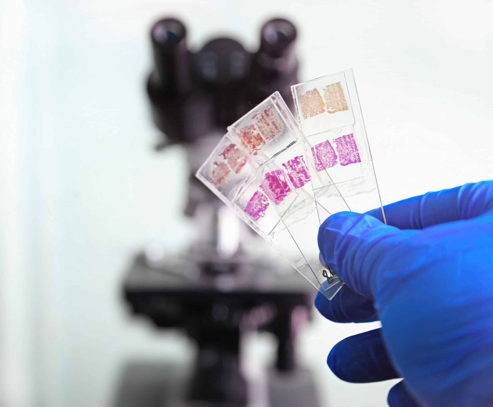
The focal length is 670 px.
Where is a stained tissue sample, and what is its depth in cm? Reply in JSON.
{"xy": [276, 186], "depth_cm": 27.4}
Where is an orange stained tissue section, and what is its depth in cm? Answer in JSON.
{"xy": [268, 123], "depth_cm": 26.8}
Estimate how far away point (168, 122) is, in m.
0.37
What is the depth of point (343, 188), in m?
0.28
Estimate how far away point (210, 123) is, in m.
0.38
